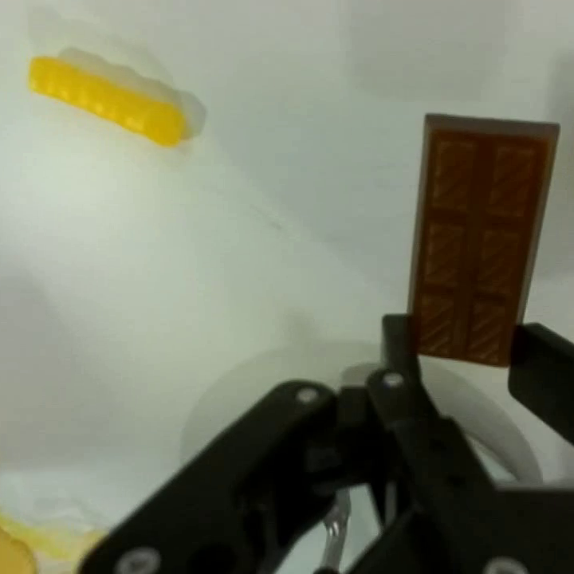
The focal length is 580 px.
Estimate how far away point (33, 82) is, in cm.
20.3
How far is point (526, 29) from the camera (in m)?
0.182
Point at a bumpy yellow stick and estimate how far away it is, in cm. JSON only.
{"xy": [147, 116], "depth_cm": 20.2}
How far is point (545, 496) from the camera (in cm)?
9.5
